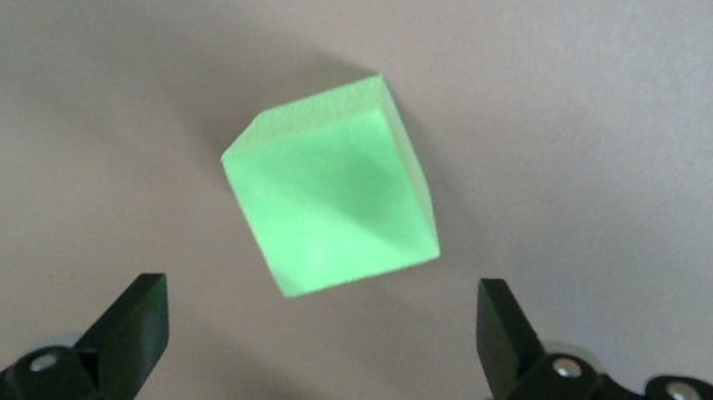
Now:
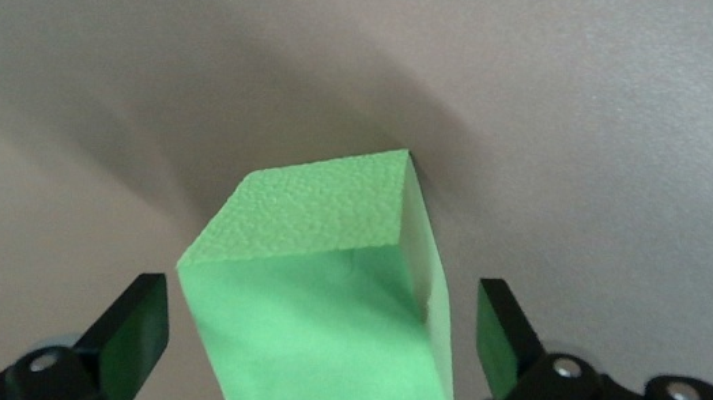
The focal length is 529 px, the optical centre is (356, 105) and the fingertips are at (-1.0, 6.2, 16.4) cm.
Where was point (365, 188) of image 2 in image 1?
[351, 98]
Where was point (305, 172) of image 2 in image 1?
[304, 101]
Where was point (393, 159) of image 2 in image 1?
[371, 81]
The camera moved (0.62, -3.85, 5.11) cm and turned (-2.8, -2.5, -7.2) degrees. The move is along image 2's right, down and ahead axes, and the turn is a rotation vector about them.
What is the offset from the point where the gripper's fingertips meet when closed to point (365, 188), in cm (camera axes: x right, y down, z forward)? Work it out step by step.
Match in image 1: (351, 98)
Lens distortion: small
Without the rotation = (351, 98) rotated by (2.8, 2.5, 7.2) degrees = (377, 73)
Disparity in y = 73 - 188 = -115 px
Pixels from centre = 73 - 105 = -32 px
Depth = (focal length * move down - pixels from centre * move ahead) / disparity = (529 * (-3.85) - (-32) * 5.11) / (-115) = (-2036.65 - (-163.52)) / (-115) = -1873.13 / (-115) = 16.3 cm
Right of the camera = (x - centre x) * depth / focal length = (365 - 356) * 16.3 / 529 = 0.3 cm
Down from the camera = (y - centre y) * depth / focal length = (188 - 105) * 16.3 / 529 = 2.6 cm
From the fingertips = (right, down, depth) - fingertips = (0.3, 2.6, 16.3) - (-1.0, 6.2, 16.4) = (1.3, -3.6, -0.1) cm
If I closed now, would that point be between the fingertips? no
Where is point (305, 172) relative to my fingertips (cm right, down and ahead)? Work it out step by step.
Match in image 1: (304, 101)
Lens distortion: small
Without the rotation = (304, 101) rotated by (2.8, 2.5, 7.2) degrees = (330, 70)
Disparity in y = 70 - 172 = -102 px
Pixels from centre = 70 - 105 = -35 px
Depth = (focal length * move down - pixels from centre * move ahead) / disparity = (529 * (-3.85) - (-35) * 5.11) / (-102) = (-2036.65 - (-178.85)) / (-102) = -1857.8 / (-102) = 18.2 cm
Right of the camera = (x - centre x) * depth / focal length = (305 - 356) * 18.2 / 529 = -1.8 cm
Down from the camera = (y - centre y) * depth / focal length = (172 - 105) * 18.2 / 529 = 2.3 cm
From the fingertips = (right, down, depth) - fingertips = (-1.8, 2.3, 18.2) - (-1.0, 6.2, 16.4) = (-0.8, -3.9, 1.8) cm
If I closed now, would that point be between the fingertips? no
